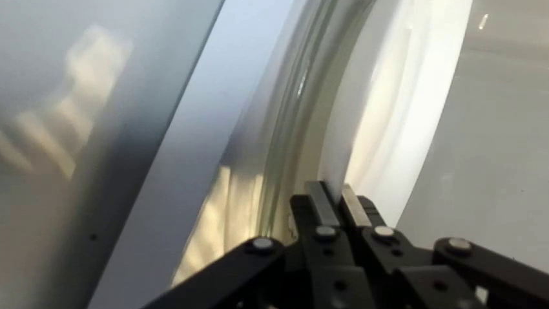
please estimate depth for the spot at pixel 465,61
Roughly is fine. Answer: 39 centimeters
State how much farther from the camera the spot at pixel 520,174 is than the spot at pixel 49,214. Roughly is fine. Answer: 23 centimeters
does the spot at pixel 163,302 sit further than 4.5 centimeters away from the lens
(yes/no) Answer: yes
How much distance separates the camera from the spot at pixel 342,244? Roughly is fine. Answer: 12 centimeters
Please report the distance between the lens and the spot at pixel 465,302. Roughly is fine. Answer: 9 centimeters
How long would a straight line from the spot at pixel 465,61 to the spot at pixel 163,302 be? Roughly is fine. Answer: 37 centimeters
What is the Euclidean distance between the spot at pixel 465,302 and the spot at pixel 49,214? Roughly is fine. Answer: 12 centimeters
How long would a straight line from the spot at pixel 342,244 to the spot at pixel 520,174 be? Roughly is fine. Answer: 30 centimeters
